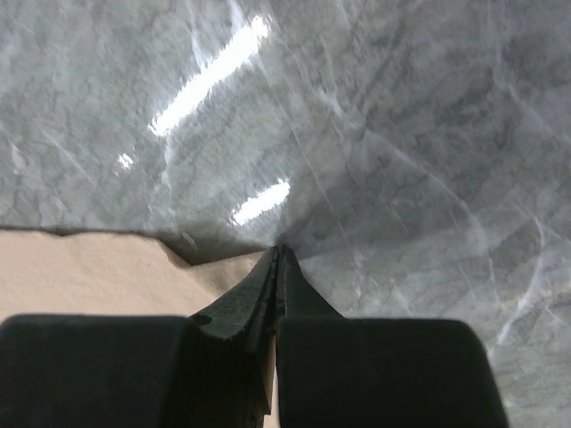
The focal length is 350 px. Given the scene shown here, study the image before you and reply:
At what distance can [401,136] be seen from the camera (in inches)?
4.41

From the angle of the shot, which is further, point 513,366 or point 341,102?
point 513,366

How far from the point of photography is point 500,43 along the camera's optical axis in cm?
9.2

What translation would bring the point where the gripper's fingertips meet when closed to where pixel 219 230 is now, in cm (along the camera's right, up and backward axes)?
(-2.7, 1.1, -0.4)

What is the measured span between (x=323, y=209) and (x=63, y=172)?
0.116 meters

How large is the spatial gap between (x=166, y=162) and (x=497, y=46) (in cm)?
11.7

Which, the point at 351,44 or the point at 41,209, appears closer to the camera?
the point at 351,44

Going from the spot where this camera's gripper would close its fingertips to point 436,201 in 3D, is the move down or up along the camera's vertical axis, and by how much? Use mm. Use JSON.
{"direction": "up", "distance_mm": 22}

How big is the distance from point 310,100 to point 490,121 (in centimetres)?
5.5

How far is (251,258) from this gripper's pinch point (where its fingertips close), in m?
0.015

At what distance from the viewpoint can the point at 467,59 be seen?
95 mm

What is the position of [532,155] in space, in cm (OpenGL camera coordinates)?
(7.3, 1.7, -10.6)

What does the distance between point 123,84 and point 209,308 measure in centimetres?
8.8

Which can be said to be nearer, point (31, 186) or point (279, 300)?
point (279, 300)

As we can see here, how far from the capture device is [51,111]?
0.137m

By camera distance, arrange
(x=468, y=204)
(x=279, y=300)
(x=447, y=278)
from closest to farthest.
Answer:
(x=279, y=300) → (x=468, y=204) → (x=447, y=278)

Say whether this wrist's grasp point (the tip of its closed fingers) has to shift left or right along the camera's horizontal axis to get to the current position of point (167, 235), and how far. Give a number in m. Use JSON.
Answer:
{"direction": "left", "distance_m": 0.053}

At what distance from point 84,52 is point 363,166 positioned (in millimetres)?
104

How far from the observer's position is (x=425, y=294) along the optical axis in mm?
148

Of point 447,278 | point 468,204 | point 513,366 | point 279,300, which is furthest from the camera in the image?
point 513,366

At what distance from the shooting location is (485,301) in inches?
5.62

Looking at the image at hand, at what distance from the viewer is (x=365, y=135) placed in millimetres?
114

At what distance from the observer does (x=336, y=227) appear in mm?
138

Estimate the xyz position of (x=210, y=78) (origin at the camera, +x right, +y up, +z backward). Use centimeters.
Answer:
(-2.7, 4.4, -11.5)

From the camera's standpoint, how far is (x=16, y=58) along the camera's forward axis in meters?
0.126

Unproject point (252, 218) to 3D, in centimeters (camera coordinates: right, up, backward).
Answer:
(-1.7, -0.2, -14.5)

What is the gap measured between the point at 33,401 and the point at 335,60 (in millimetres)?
102
